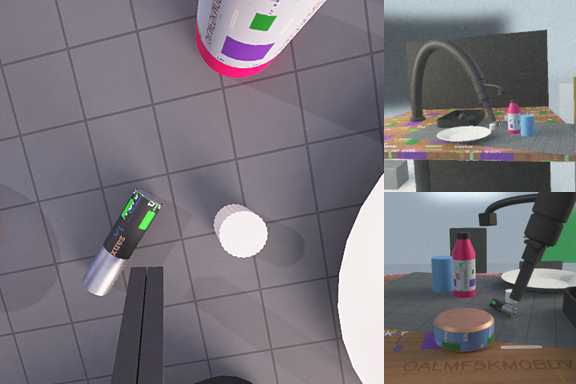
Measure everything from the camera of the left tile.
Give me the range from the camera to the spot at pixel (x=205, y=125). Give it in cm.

~14.8 centimeters

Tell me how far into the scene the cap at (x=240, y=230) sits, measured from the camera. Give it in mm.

~133 millimeters

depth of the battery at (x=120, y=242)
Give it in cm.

~13.5 centimeters

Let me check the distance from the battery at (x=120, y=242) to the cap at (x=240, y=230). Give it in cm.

~6.6 centimeters

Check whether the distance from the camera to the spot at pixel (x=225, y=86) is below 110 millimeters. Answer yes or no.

no

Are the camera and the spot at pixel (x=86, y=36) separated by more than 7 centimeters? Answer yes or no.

yes

